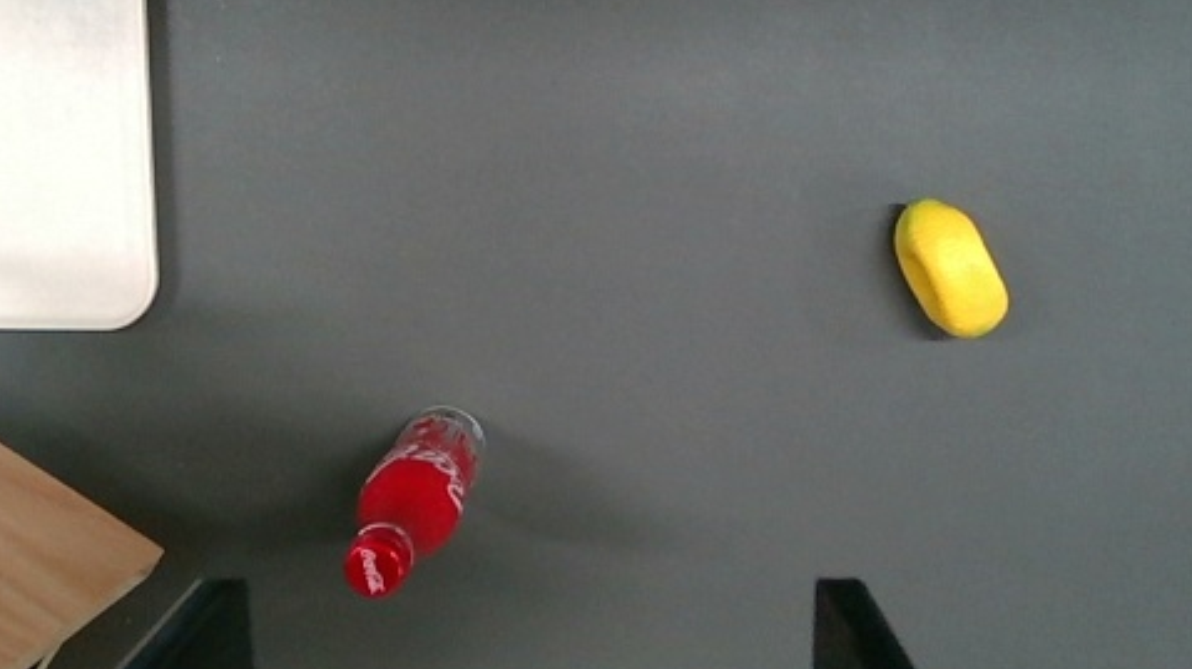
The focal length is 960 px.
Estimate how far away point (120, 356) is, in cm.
60.8
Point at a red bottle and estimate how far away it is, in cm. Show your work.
Location: (411, 498)
Edges: (371, 475), (453, 530)
Size in the image = sqrt((453 - 371)^2 + (530 - 475)^2) = 99 px
Actual size: about 5.2 cm
Distance from the camera = focal length * actual size / size in the image = 960 * 5.2 / 99 = 50.4 cm
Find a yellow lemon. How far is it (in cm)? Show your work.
Location: (954, 279)
Edges: (915, 202), (982, 335)
Size in the image = sqrt((982 - 915)^2 + (335 - 202)^2) = 149 px
Actual size: about 8.7 cm
Distance from the camera = focal length * actual size / size in the image = 960 * 8.7 / 149 = 56.1 cm
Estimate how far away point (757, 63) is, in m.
0.583
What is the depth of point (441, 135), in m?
0.590
